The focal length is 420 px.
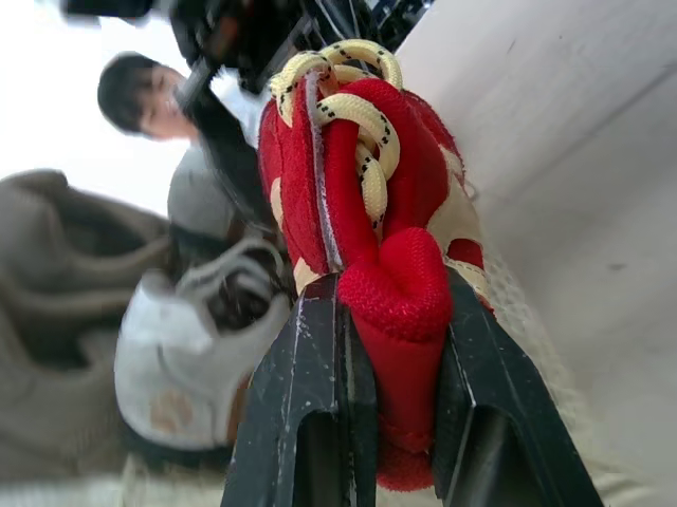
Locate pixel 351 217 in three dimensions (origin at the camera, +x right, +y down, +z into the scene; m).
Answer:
(0.002, -0.007, 0.081)

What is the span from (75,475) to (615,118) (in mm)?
345

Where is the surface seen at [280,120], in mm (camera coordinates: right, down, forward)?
(-13, -28, 91)

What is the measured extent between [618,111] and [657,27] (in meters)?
0.06

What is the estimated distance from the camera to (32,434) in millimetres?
157

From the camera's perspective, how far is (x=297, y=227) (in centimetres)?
8.8

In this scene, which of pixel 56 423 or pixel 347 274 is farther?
pixel 56 423

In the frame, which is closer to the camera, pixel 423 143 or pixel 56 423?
pixel 423 143

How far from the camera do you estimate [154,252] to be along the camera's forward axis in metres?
0.25

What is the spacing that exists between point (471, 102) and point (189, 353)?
1.239 feet

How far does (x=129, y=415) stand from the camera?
6.13 inches

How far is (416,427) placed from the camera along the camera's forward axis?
0.07 metres

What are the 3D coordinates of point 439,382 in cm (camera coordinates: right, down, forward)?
(1.5, 2.0, 6.4)

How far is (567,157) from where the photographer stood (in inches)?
11.19

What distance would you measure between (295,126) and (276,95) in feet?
0.04

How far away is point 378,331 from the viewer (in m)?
0.06

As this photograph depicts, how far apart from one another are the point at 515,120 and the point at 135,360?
0.33 m

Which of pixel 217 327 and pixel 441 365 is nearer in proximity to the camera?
pixel 441 365

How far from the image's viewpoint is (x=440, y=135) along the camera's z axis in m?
0.12

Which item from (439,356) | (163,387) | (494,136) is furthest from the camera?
(494,136)

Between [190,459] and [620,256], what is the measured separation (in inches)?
9.02

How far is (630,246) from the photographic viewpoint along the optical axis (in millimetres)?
220

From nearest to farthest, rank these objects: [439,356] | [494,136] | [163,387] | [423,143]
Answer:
[439,356], [423,143], [163,387], [494,136]
